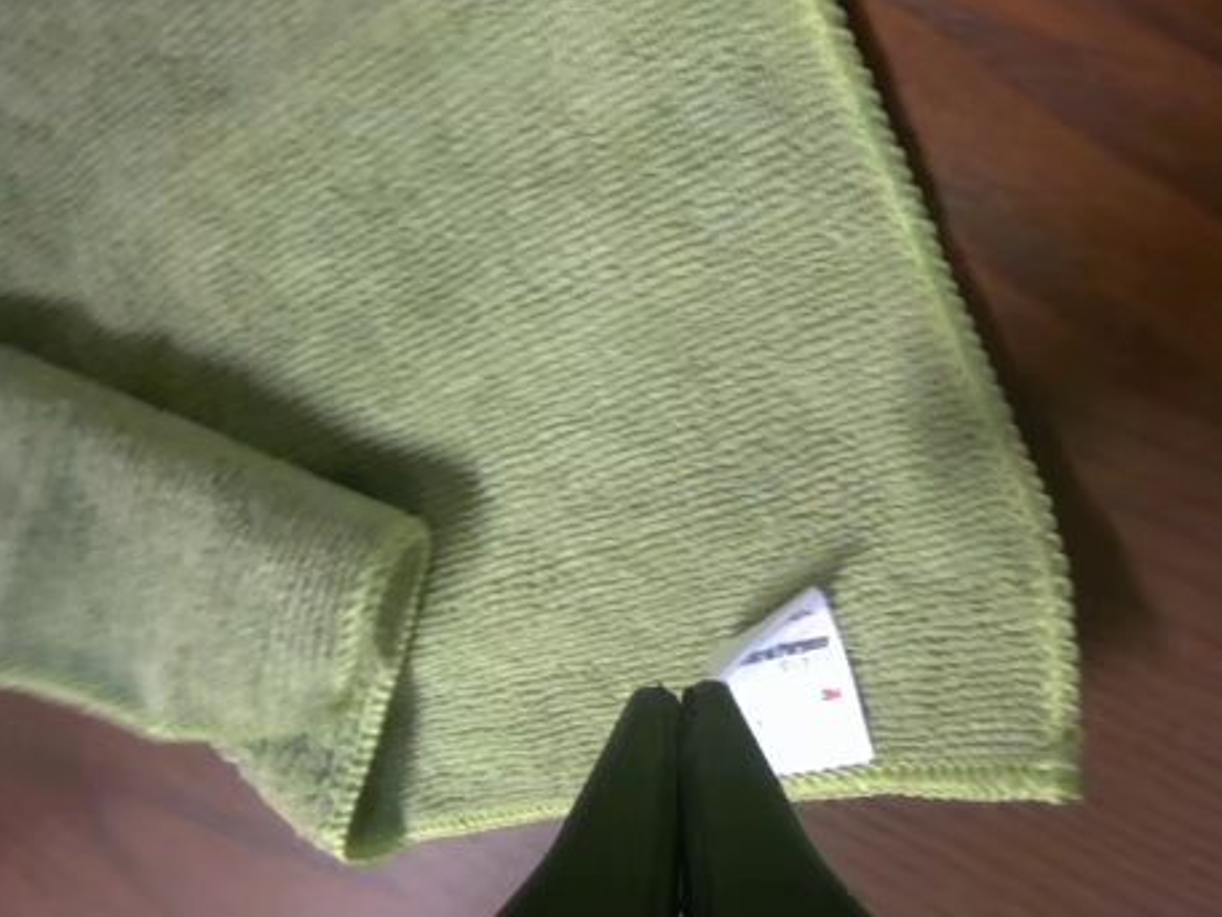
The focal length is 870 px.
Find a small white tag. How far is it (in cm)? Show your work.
Pixel: (787, 675)
Opposite edges: (767, 620), (816, 767)
Span in pixels = sqrt((816 - 767)^2 + (767 - 620)^2) = 155 px
Physical span ≈ 2.7 cm
Depth = focal length * physical span / span in pixels = 870 * 2.7 / 155 = 15.2 cm
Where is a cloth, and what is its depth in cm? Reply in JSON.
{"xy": [364, 260], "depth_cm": 14.9}
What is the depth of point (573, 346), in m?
0.14
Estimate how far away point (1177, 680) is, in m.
0.13
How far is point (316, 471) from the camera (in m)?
0.17
